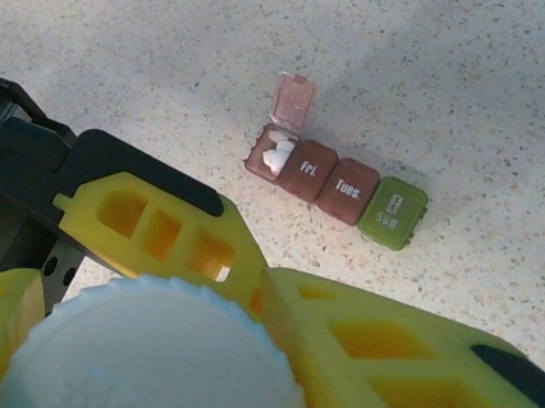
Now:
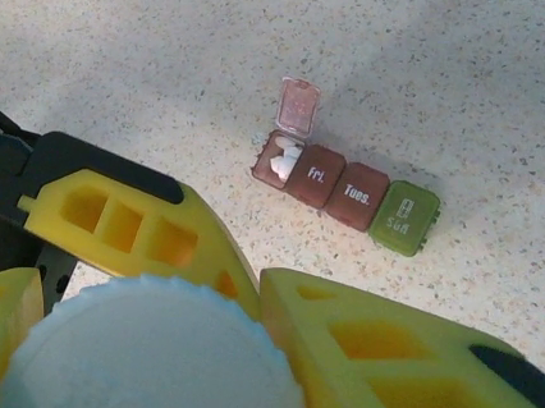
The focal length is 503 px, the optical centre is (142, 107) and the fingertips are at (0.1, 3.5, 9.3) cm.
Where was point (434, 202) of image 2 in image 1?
[422, 199]
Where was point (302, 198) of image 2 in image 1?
[294, 191]
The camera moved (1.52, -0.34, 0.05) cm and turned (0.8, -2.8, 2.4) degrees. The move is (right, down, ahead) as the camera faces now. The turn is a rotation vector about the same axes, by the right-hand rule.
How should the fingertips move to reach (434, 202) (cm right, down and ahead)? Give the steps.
Same point in image 1: (422, 199)
Lens distortion: small
With the camera's turn undone = (422, 199) rotated by (-0.8, 2.8, -2.4) degrees = (460, 196)
Disparity in x = 460 - 434 = 26 px
Pixels from centre = 460 - 142 = 318 px
Depth = (focal length * move right - pixels from centre * move ahead) / disparity = (503 * 1.52 - 318 * 0.05) / 26 = (764.56 - 15.9) / 26 = 748.66 / 26 = 28.8 cm
Right of the camera: about 16.9 cm
Down from the camera: about 5.5 cm
Offset = (right, down, depth) - fingertips = (16.9, 5.5, 28.8) - (0.1, 3.5, 9.3) = (16.8, 2.0, 19.5) cm
Would the fingertips close on that exact spot? no
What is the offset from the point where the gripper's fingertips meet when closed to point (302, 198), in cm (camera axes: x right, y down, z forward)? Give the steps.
Same point in image 1: (294, 191)
Lens distortion: small
With the camera's turn undone = (294, 191) rotated by (-0.8, 2.8, -2.4) degrees = (325, 193)
Disparity in x = 325 - 302 = 23 px
Pixels from centre = 325 - 142 = 183 px
Depth = (focal length * move right - pixels from centre * move ahead) / disparity = (503 * 1.52 - 183 * 0.05) / 23 = (764.56 - 9.15) / 23 = 755.41 / 23 = 32.8 cm
Right of the camera = (x - centre x) * depth / focal length = (302 - 142) * 32.8 / 503 = 10.4 cm
Down from the camera = (y - centre y) * depth / focal length = (198 - 107) * 32.8 / 503 = 5.9 cm
Offset = (right, down, depth) - fingertips = (10.4, 5.9, 32.8) - (0.1, 3.5, 9.3) = (10.3, 2.4, 23.5) cm
Would the fingertips close on that exact spot? no
